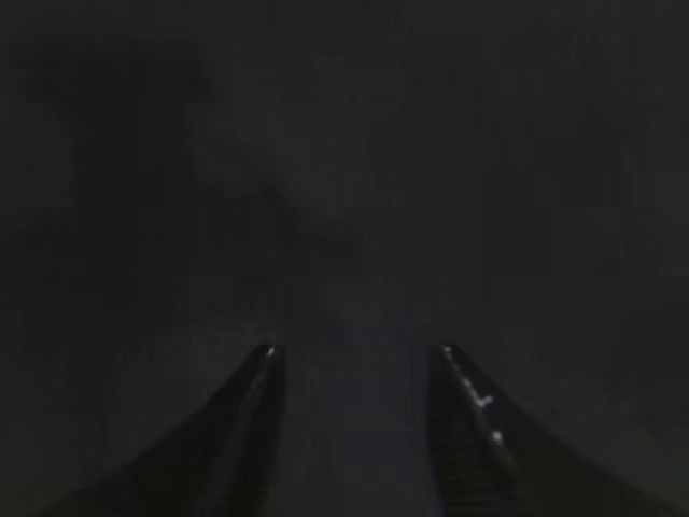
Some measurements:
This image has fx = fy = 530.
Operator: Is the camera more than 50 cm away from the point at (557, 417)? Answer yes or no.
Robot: No
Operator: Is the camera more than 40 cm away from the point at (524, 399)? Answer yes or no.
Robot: No
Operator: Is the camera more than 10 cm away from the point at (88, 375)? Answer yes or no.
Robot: Yes
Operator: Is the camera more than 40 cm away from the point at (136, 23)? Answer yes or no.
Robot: No
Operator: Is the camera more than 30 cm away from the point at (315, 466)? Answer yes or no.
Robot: No
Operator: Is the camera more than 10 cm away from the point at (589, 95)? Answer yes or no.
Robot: Yes
